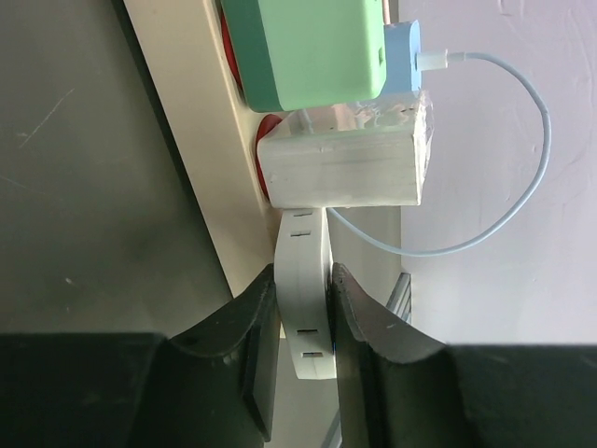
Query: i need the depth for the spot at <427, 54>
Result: Somewhere near 20.6 cm.
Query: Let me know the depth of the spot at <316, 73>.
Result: Somewhere near 10.9 cm.
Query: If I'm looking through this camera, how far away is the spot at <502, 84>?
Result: Approximately 46.6 cm.
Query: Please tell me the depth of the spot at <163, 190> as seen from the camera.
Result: Roughly 14.1 cm from the viewpoint.
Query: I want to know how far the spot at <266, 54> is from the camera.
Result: Roughly 10.9 cm.
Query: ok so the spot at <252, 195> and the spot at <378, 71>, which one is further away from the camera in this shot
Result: It's the spot at <252, 195>.
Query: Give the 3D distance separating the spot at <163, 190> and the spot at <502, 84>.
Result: Around 48.0 cm.
